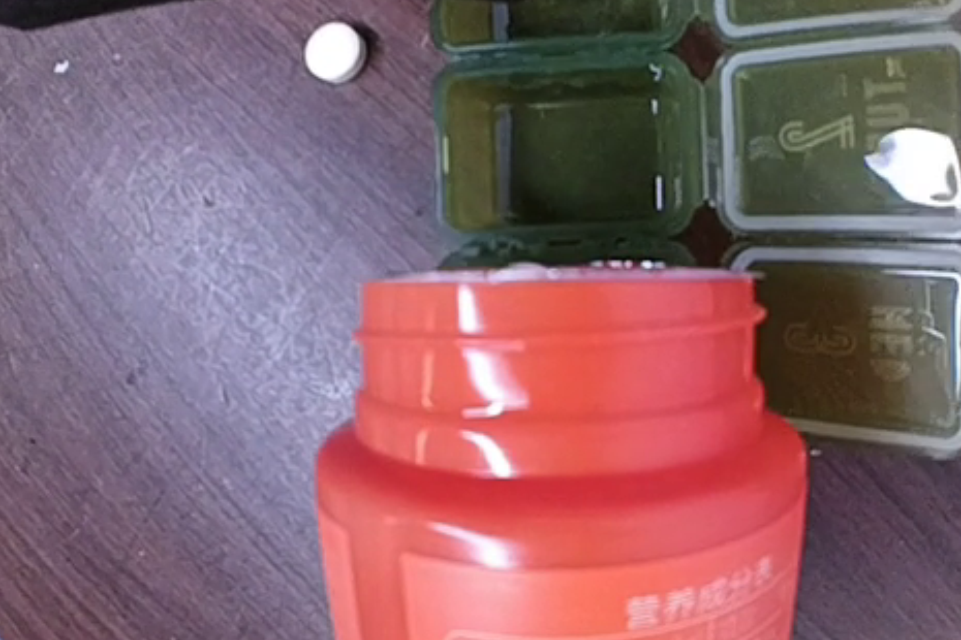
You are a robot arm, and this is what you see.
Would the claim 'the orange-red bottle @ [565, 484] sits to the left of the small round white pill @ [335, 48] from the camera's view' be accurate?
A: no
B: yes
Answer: A
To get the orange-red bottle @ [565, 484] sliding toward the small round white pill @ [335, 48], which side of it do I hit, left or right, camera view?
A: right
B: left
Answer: A
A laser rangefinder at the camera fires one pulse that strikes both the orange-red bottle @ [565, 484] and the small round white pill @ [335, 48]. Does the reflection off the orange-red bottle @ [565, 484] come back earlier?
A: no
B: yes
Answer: B
